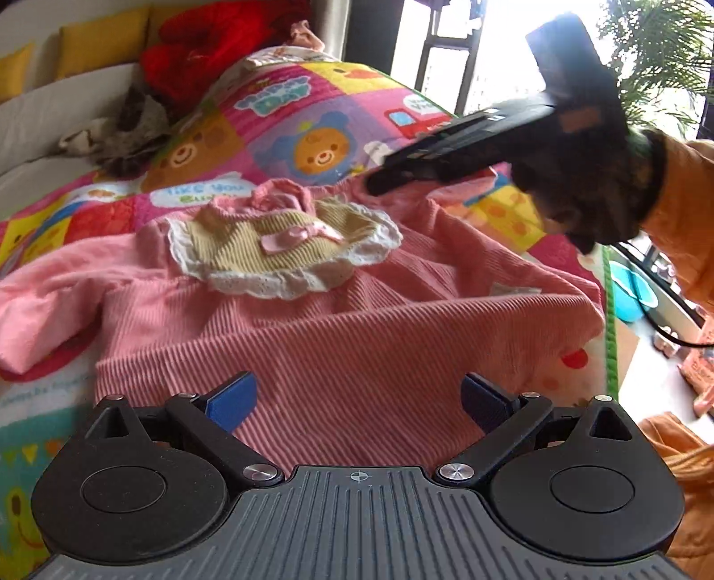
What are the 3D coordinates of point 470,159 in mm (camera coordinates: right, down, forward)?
(63, -76, 168)

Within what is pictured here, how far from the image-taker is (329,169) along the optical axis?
0.45 metres

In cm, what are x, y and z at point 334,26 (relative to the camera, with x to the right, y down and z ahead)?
(-6.9, -81.4, 76.9)

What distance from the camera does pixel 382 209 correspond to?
0.39m

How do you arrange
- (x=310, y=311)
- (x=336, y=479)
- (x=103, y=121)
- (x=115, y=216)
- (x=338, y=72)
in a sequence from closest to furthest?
(x=336, y=479) → (x=310, y=311) → (x=115, y=216) → (x=338, y=72) → (x=103, y=121)

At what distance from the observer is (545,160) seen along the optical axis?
6.91 inches

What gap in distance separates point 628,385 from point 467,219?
271 millimetres

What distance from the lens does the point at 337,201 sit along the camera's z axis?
39.8 centimetres

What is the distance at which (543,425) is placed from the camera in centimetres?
8.0

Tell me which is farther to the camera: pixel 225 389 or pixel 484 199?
pixel 484 199

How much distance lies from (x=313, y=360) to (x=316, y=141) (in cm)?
39.5

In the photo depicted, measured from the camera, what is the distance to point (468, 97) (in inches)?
95.51

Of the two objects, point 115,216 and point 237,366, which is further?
point 115,216

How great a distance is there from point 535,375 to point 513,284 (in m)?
0.08

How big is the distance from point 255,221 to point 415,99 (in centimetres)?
39.6

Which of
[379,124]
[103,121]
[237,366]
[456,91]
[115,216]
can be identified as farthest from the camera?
[456,91]

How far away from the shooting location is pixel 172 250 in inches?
10.51

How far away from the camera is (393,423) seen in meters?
0.17

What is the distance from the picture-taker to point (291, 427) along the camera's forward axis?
15.6 cm

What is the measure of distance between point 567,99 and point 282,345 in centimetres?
22.1

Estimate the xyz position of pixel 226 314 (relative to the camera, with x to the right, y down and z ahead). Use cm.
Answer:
(-8.9, 1.3, 21.6)

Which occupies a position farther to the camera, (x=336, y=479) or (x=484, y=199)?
(x=484, y=199)

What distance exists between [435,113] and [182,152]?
437mm
